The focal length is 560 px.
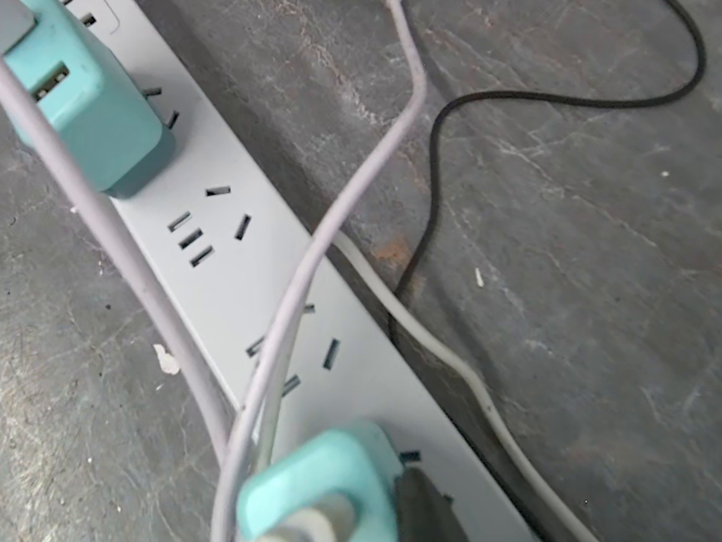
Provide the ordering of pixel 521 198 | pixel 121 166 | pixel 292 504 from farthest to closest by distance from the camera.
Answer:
1. pixel 521 198
2. pixel 121 166
3. pixel 292 504

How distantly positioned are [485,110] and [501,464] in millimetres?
116

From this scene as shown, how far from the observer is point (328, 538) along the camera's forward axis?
7.9cm

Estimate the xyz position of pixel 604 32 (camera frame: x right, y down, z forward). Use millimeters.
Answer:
(95, -90, 233)

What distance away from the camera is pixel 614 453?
196mm

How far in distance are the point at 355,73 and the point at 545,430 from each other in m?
0.133

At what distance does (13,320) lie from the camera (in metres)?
0.185

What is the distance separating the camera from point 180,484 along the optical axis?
176mm

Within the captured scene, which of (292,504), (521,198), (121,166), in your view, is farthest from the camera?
(521,198)

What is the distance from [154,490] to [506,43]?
20.0 cm

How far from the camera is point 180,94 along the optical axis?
18.9 centimetres

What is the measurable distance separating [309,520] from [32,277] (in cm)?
15.9

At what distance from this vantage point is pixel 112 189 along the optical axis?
6.85 inches

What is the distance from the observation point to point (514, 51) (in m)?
0.228

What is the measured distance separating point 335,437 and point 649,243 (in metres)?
0.160

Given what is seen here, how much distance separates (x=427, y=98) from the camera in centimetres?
21.5

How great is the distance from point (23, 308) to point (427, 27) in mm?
186

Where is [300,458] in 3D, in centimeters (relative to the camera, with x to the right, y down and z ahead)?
(-1.1, 2.8, 9.5)

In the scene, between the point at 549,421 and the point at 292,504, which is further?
the point at 549,421

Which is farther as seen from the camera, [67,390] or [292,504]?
[67,390]

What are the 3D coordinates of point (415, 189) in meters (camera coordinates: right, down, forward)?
(0.018, -0.028, 0.207)

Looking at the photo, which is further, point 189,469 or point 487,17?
point 487,17

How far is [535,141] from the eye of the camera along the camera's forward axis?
0.718 ft
